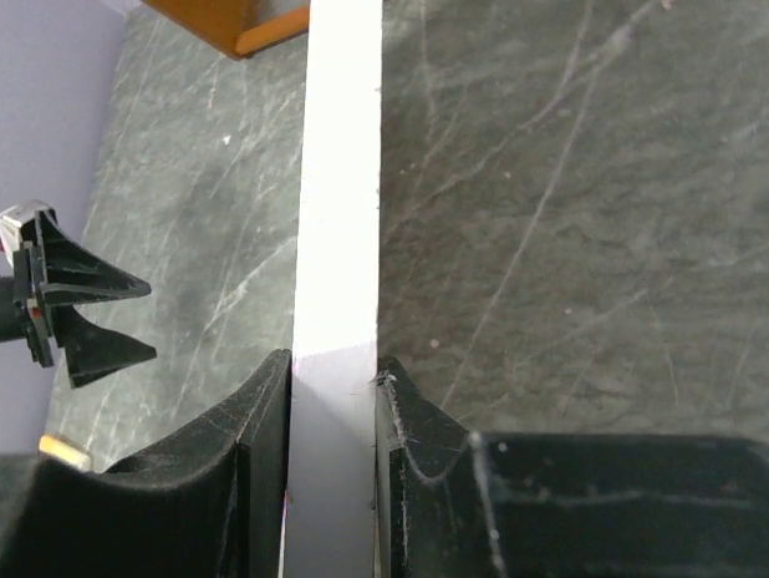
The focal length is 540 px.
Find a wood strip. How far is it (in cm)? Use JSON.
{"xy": [329, 572], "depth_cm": 11.9}
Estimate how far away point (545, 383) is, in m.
0.34
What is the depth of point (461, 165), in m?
0.41
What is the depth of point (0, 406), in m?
0.74
